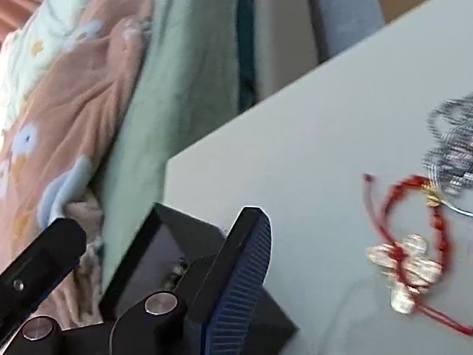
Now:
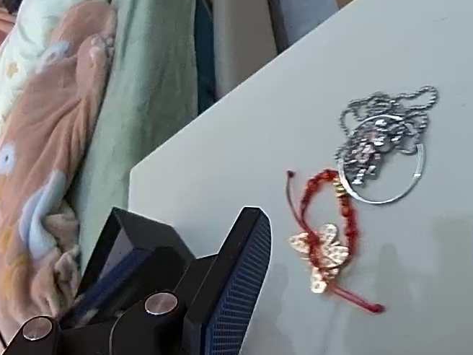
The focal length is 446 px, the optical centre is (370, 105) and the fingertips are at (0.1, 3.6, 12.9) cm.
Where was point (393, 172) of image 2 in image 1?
out of view
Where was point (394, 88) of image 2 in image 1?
out of view
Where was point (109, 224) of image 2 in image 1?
[149, 220]
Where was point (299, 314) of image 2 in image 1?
[374, 333]
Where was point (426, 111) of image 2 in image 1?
out of view
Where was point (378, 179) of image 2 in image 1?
out of view
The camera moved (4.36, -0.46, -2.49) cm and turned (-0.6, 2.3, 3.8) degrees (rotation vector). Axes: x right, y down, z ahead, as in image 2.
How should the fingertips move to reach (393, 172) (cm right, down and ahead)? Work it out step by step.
In image 1: out of view, so can't triangulate
Estimated depth ≈ 24.5 cm
Right of the camera = (x − centre x) × depth / focal length = (393 − 370) × 24.5 / 446 = 1.3 cm
Down from the camera = (y − centre y) × depth / focal length = (172 − 105) × 24.5 / 446 = 3.7 cm
From the fingertips = (right, down, depth) − fingertips = (1.3, 3.7, 24.5) − (0.1, 3.6, 12.9) = (1.2, 0.1, 11.6) cm
Between the fingers? no
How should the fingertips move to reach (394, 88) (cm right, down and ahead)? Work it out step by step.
In image 1: out of view, so can't triangulate
Estimated depth ≈ 26.8 cm
Right of the camera = (x − centre x) × depth / focal length = (394 − 370) × 26.8 / 446 = 1.4 cm
Down from the camera = (y − centre y) × depth / focal length = (88 − 105) × 26.8 / 446 = -1.0 cm
From the fingertips = (right, down, depth) − fingertips = (1.4, -1.0, 26.8) − (0.1, 3.6, 12.9) = (1.3, -4.6, 13.9) cm
Between the fingers? no
